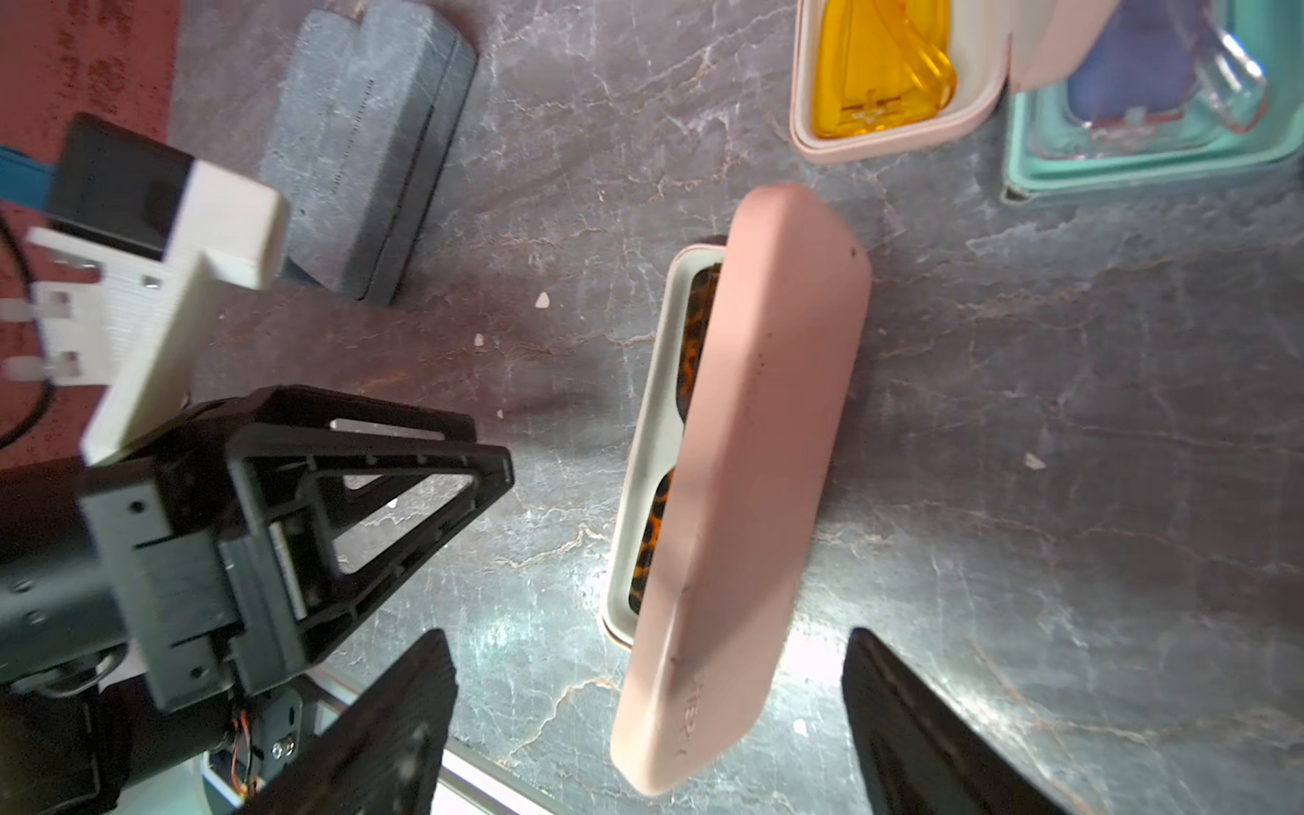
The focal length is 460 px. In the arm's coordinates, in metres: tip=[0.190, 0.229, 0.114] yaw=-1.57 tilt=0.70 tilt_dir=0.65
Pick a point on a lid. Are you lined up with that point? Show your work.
Lid: pixel (790, 307)
Spot straight below the gripper: (694, 615)
Offset right in the picture ≈ 0.024 m
Offset up in the picture ≈ 0.077 m
Picture right, in the arm's axes = (cos(yaw), sin(yaw)) = (cos(-1.57), sin(-1.57)) = (0.001, -1.000)
Picture up, in the arm's axes = (-sin(yaw), cos(yaw)) = (1.000, 0.001)
Move = offset right × picture right + offset up × picture up = 0.024 × (0.001, -1.000) + 0.077 × (1.000, 0.001) = (0.077, -0.024) m
New position = tip + move = (0.190, 0.229) + (0.077, -0.024) = (0.267, 0.205) m
Length of the move = √(0.077² + (-0.024)²) = 0.081 m
Lined up (within 0.02 m)? 0.081 ≥ 0.02, so no
